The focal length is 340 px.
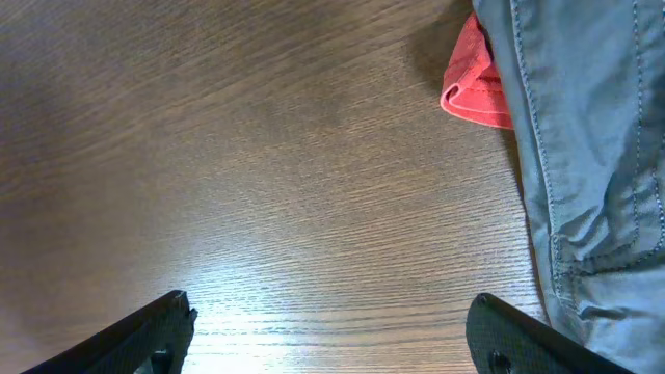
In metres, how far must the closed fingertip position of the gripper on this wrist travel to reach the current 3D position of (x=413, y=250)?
0.106

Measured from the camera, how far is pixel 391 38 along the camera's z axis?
0.526 ft

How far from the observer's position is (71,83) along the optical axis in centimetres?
22.7

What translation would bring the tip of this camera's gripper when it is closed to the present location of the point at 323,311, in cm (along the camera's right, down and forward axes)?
(-0.4, 4.8, 12.8)

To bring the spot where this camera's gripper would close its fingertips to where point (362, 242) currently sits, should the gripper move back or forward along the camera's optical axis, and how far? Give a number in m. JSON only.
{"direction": "forward", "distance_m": 0.103}

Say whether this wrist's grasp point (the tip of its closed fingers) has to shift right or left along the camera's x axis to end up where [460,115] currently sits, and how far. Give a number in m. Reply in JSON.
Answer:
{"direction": "right", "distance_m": 0.060}

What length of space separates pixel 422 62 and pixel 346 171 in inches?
2.66

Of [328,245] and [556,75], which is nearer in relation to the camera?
[556,75]

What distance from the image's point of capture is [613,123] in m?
0.119

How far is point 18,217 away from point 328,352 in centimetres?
29.1

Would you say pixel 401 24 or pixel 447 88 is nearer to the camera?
pixel 447 88

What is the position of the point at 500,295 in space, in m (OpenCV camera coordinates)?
(0.093, 0.060, 0.183)

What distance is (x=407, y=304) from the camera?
0.663 feet

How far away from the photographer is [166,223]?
0.789 feet

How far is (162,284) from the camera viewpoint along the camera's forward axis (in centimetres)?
26.2

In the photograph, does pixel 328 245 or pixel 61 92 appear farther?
pixel 61 92

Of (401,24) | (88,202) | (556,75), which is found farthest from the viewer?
(88,202)

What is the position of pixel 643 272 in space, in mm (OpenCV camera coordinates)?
(122, 34, 130)

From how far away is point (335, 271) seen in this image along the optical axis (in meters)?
0.210

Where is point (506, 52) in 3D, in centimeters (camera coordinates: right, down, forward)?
(6.7, -5.1, 12.7)

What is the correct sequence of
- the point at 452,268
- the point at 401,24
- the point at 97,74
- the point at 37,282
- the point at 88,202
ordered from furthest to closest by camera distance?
the point at 37,282 → the point at 88,202 → the point at 97,74 → the point at 452,268 → the point at 401,24

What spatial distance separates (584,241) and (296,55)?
161mm

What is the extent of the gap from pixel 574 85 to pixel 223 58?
6.54 inches

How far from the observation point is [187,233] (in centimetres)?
23.7

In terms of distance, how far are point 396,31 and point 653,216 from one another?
0.415ft

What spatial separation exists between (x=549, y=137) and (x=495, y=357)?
0.299ft

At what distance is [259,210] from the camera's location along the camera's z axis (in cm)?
21.3
